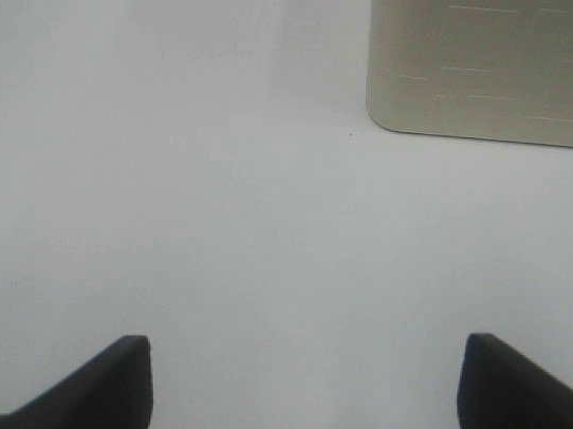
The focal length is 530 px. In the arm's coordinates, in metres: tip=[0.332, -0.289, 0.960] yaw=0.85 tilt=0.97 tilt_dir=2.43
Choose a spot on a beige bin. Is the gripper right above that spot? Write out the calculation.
Beige bin: at (496, 74)
Going straight down, the gripper lands: below the image
Offset right in the image ≈ 0.143 m
Offset up in the image ≈ 0.275 m
Image right, in the arm's axes = (cos(yaw), sin(yaw)) = (cos(0.85), sin(0.85)) = (0.660, 0.751)
Image up, in the arm's axes = (-sin(yaw), cos(yaw)) = (-0.751, 0.660)
Move = offset right · image right + offset up · image up = 0.143 · (0.660, 0.751) + 0.275 · (-0.751, 0.660) = (-0.112, 0.289) m
Target = tip + move = (0.332, -0.289) + (-0.112, 0.289) = (0.220, 0.000) m
Length of the move = √((-0.112)² + 0.289²) = 0.310 m
Lined up (within 0.02 m)? 0.310 ≥ 0.02, so no
